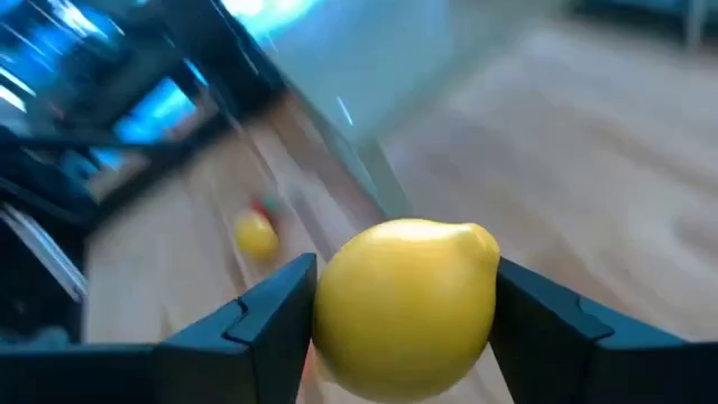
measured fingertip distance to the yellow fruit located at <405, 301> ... 1.3 inches
